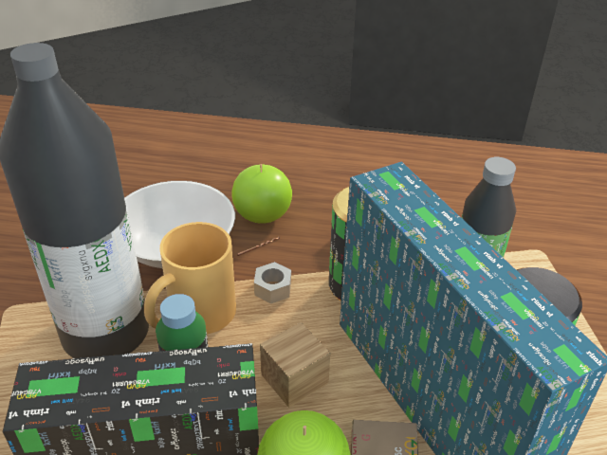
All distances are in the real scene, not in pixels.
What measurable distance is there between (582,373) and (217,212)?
0.498 meters

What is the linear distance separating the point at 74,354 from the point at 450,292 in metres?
0.388

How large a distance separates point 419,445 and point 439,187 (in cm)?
39.5

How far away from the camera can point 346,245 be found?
0.657 m

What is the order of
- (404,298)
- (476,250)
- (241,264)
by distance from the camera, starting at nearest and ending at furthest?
(476,250) → (404,298) → (241,264)

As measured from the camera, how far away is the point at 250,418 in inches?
22.74

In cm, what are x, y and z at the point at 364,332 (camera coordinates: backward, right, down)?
(-68.1, 6.0, 10.3)

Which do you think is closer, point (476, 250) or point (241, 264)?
point (476, 250)

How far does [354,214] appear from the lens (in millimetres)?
623

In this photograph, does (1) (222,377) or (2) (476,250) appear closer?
(2) (476,250)

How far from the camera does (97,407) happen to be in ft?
1.858

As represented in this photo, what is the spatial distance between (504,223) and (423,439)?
0.225 m

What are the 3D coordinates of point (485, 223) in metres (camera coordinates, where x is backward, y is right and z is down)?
(-0.687, 0.181, -0.004)

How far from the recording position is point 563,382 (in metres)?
0.443

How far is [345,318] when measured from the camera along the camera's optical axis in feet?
2.344

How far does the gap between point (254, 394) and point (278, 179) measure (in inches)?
12.55

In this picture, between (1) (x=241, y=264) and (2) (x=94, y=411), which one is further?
(1) (x=241, y=264)

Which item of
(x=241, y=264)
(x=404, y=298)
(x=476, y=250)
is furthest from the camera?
(x=241, y=264)

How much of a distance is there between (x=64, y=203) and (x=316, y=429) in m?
0.271

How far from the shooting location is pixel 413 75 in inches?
97.07

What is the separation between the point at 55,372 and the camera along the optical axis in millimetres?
592

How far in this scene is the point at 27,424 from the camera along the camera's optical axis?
21.83 inches

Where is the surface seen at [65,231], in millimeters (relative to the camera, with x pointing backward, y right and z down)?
(-584, -195, 4)
